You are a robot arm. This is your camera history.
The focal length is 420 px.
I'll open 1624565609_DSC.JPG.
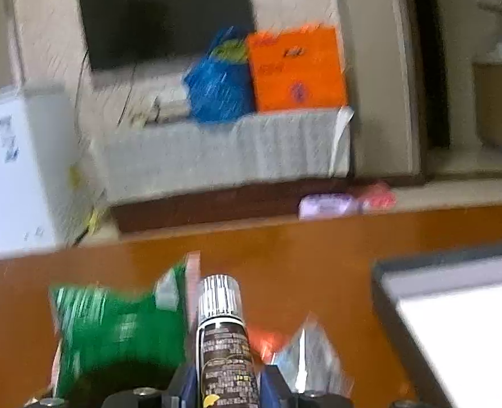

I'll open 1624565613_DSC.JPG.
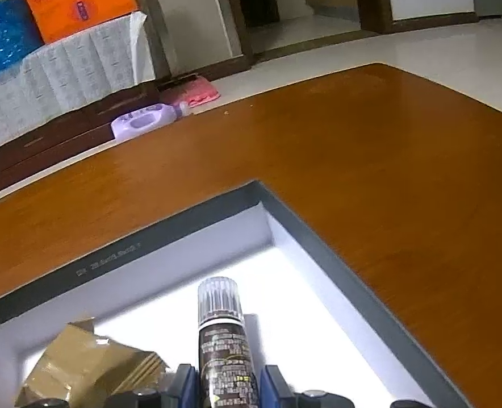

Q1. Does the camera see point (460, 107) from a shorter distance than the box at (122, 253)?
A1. No.

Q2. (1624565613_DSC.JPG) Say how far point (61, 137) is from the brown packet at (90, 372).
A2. Around 183 cm.

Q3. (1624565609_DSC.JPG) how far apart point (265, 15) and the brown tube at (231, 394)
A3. Around 247 cm.

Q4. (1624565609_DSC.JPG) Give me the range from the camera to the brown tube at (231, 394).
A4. Around 11 cm.

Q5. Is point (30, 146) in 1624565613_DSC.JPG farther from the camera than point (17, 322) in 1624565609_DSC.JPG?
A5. Yes.

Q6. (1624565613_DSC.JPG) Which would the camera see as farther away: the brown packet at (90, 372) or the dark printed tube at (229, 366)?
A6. The brown packet.

